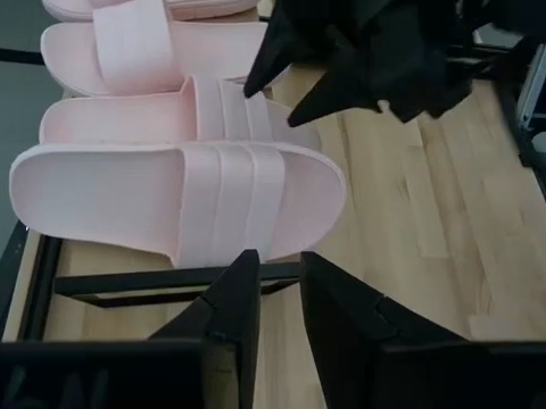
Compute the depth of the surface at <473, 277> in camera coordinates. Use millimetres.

535 millimetres

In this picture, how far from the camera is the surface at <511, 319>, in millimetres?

519 millimetres

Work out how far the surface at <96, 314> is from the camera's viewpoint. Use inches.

16.0 inches

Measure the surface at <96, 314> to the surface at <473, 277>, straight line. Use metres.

0.502 metres

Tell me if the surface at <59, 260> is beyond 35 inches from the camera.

nope

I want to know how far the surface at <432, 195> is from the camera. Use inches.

23.0 inches

